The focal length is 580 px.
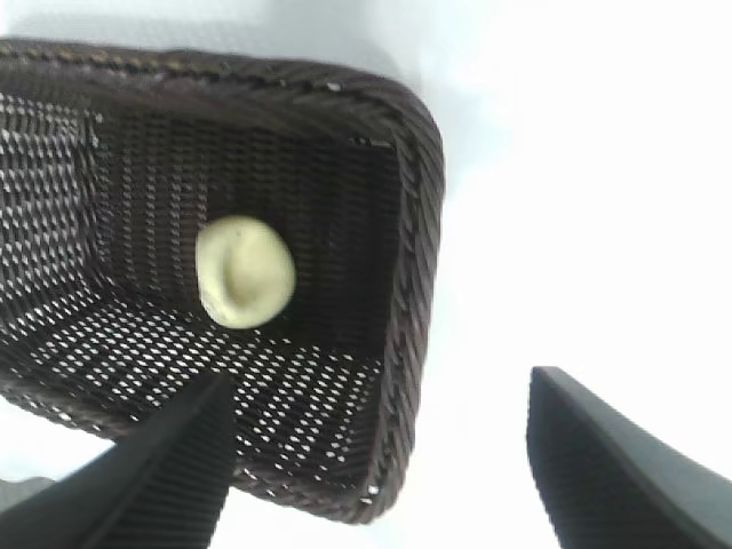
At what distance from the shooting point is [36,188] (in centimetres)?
33.3

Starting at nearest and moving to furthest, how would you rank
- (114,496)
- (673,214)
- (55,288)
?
(114,496) → (673,214) → (55,288)

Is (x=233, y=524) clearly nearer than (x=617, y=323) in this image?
No

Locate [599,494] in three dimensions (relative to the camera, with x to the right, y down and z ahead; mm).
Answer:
(33, 34, 85)

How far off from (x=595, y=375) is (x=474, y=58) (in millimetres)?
154

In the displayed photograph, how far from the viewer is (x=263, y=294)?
0.294 metres

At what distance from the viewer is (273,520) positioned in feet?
1.111

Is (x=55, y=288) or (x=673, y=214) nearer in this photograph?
(x=673, y=214)

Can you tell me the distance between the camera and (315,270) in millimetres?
309

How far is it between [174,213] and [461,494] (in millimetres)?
218

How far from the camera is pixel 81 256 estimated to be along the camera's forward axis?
13.98 inches

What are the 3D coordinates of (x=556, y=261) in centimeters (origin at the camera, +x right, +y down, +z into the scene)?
(8.4, 0.0, 26.6)

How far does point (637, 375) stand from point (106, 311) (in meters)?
0.289

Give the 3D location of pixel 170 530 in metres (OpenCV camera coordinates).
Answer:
(-0.031, 0.042, 0.092)

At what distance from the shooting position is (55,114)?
32.9 centimetres

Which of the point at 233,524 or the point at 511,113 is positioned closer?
the point at 511,113

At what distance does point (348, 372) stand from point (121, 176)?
17.5 cm

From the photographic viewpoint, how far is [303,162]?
301mm

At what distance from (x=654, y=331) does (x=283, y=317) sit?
0.182 meters

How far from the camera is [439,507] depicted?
0.303 meters

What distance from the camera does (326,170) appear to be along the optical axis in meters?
0.298

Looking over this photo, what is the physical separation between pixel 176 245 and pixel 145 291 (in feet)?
0.126

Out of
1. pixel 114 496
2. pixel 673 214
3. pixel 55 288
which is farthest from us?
pixel 55 288
